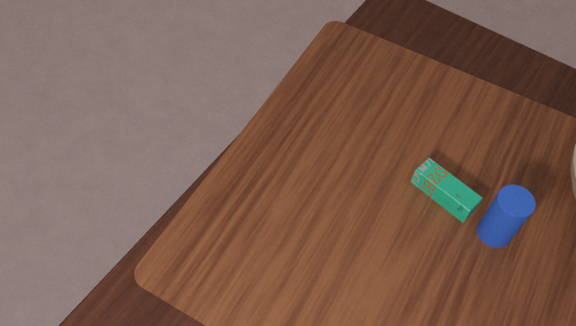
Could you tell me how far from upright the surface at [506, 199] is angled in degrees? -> 90
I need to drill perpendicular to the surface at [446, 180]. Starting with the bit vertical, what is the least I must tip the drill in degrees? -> 0
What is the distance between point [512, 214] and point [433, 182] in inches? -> 3.0
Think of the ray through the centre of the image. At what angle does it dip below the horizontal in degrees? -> 56
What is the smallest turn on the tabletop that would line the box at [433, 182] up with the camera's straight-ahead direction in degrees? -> 47
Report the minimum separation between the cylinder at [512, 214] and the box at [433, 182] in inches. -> 0.4
